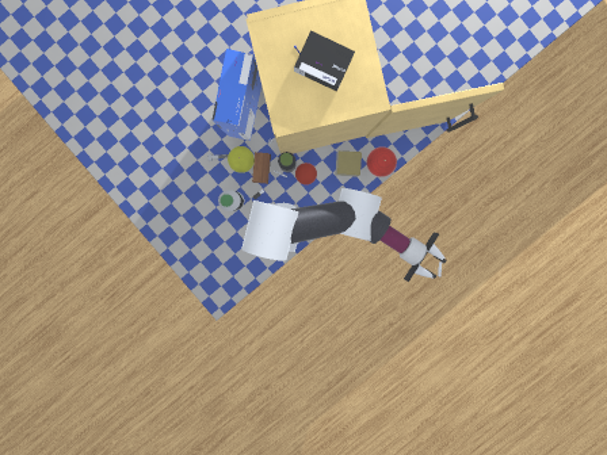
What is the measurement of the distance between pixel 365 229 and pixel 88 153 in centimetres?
75.1

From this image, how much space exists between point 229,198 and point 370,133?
1.249ft

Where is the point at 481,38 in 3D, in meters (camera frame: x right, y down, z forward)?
(0.466, -0.496, 1.089)

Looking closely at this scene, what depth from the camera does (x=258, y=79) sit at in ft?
3.30

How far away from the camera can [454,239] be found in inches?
68.86

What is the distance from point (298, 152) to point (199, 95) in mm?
298

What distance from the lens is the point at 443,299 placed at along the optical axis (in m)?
1.76

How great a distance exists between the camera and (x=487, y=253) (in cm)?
175.4

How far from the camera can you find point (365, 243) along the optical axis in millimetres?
1745

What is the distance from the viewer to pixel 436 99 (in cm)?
79.2

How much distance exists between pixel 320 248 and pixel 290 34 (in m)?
1.07

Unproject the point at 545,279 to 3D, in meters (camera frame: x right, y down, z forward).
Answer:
(1.020, 0.218, 1.763)

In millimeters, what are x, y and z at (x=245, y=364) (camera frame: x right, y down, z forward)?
(-244, 581, 1768)

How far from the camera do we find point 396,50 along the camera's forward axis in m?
1.09

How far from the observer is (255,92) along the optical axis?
100.9 centimetres

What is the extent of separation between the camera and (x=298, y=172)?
105.3cm
